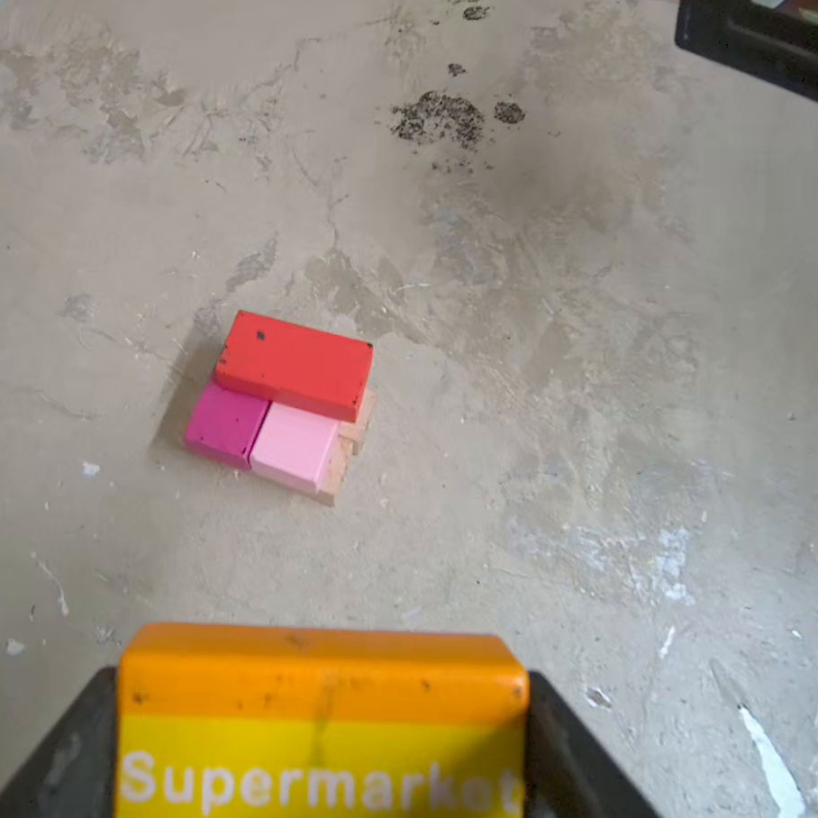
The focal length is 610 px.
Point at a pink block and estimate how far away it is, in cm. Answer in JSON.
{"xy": [224, 426], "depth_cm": 25.0}
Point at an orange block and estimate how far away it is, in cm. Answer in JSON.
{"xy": [314, 752], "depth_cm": 8.2}
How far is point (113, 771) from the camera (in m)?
0.085
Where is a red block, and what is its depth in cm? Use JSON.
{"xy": [284, 362], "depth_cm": 24.7}
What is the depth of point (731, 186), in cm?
34.5
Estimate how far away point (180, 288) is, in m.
0.320
